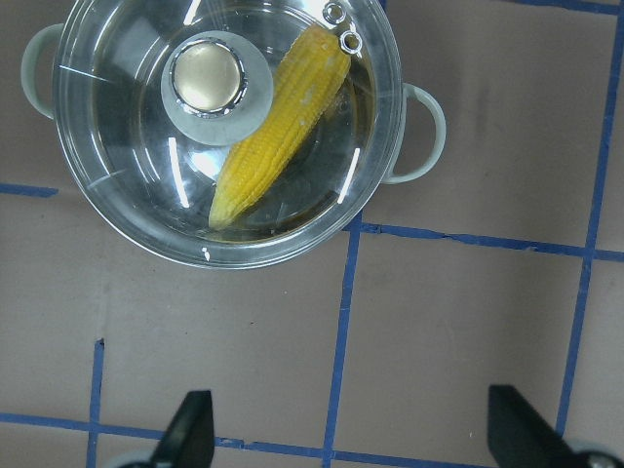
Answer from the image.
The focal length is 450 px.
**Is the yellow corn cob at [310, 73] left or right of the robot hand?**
Left.

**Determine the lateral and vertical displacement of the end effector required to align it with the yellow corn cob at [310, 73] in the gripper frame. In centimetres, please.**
1.5 centimetres to the left, then 16.0 centimetres up.

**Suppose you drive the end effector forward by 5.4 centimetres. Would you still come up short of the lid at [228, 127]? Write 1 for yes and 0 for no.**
1

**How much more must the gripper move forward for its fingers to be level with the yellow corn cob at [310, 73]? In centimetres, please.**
21.0 centimetres.

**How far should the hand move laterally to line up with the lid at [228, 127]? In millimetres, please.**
64 millimetres to the left.

